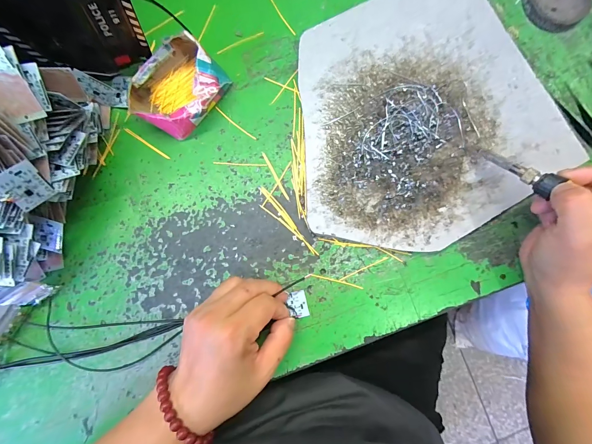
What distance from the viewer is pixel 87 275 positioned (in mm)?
271

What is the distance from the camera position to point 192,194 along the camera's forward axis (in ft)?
0.934

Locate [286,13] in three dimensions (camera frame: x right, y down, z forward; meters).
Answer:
(-0.010, -0.223, 0.309)

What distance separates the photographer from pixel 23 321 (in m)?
0.258

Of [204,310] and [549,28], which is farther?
[549,28]

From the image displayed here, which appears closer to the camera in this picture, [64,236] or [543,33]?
[64,236]

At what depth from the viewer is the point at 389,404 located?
313 mm

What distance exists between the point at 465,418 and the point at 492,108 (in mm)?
1060

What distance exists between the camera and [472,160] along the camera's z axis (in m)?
0.287

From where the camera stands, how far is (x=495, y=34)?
0.304 m

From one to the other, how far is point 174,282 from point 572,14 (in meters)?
0.506

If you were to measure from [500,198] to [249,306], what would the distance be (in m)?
0.258

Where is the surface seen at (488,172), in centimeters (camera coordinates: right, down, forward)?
(19.0, -4.9, 28.6)

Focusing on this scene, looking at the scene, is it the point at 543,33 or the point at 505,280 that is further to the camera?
the point at 543,33

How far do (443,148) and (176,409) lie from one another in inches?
12.75

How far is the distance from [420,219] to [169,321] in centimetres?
25.8

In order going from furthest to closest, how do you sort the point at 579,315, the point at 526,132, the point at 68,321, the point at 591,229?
the point at 526,132, the point at 68,321, the point at 579,315, the point at 591,229

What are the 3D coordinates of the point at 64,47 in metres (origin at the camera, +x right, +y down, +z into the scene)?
(-0.196, -0.147, 0.245)

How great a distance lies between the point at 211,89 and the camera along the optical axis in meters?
0.268

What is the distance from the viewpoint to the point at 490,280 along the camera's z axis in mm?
285

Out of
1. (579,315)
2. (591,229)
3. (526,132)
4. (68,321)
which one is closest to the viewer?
(591,229)

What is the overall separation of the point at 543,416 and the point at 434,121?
29.6cm

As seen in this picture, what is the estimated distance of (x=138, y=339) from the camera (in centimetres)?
26.7
